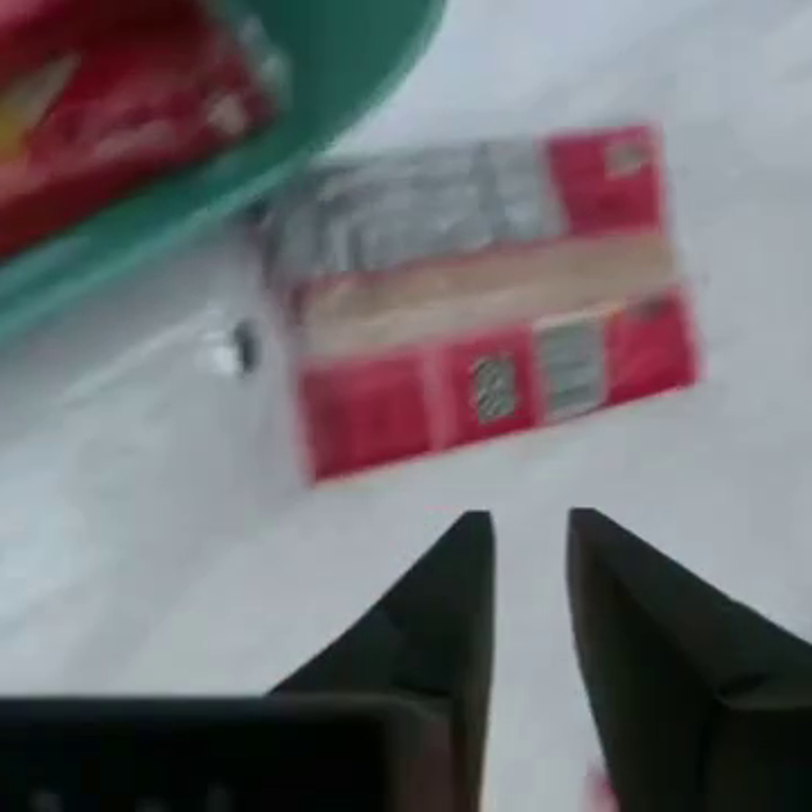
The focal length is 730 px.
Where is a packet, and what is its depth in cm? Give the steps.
Position in the image: (477, 280)
Endpoints: (451, 147), (512, 432)
Apparent size = √((512 − 451)² + (432 − 147)²) = 291 px
Actual size ≈ 10.4 cm
Distance = focal length × actual size / apparent size = 730 × 10.4 / 291 = 26.1 cm
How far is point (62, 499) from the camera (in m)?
0.224
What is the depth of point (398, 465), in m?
0.260
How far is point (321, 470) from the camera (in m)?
0.246
